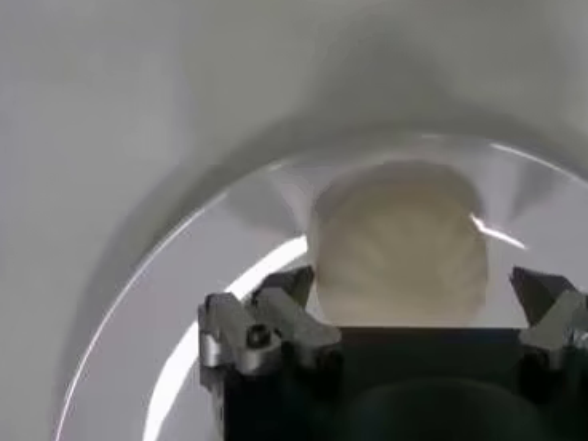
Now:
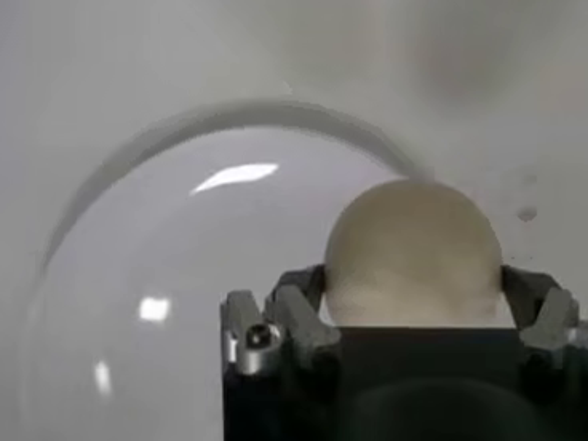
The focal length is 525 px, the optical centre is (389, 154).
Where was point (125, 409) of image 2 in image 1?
out of view
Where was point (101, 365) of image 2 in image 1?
out of view
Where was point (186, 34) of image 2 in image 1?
[175, 13]
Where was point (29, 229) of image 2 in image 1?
[28, 372]
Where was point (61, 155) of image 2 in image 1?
[43, 250]
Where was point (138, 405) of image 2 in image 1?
out of view
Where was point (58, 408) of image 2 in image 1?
out of view
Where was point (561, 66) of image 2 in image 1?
out of view
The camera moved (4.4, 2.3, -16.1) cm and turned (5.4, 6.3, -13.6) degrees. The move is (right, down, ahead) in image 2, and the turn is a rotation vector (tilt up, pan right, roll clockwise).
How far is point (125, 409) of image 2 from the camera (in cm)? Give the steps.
Match in image 1: out of view, so can't triangulate
Depth ≈ 37.6 cm
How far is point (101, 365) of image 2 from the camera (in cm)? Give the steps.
Match in image 1: out of view, so can't triangulate
Depth ≈ 37.3 cm
